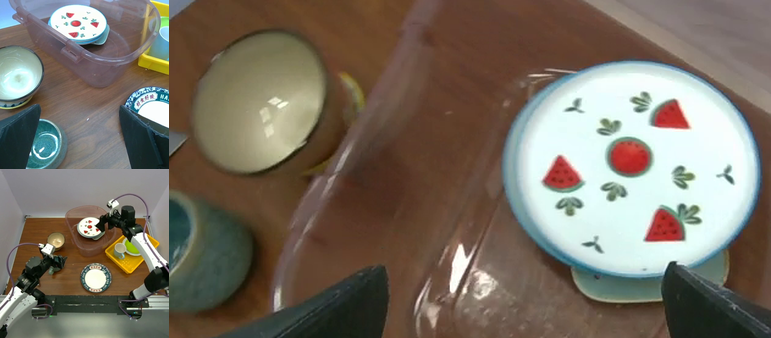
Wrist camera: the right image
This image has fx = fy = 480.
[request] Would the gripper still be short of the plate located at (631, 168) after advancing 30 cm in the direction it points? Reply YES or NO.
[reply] NO.
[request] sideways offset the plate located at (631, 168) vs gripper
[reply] Right by 9.2 cm.
